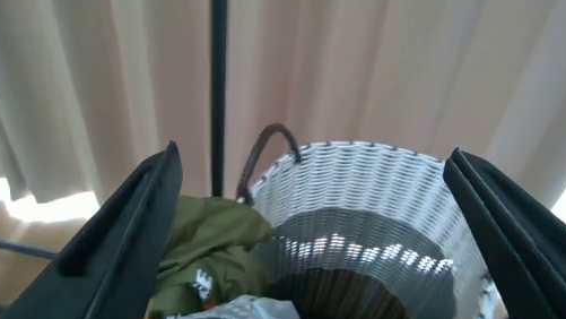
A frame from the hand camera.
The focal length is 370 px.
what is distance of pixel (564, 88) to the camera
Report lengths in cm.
Around 73.0 cm

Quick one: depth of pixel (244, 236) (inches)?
Around 15.6 in

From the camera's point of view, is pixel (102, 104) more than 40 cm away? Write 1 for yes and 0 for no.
1

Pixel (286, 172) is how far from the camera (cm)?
Around 55.8 cm

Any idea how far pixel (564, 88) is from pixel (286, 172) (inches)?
Around 24.0 in

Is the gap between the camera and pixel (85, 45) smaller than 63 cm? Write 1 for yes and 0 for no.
0

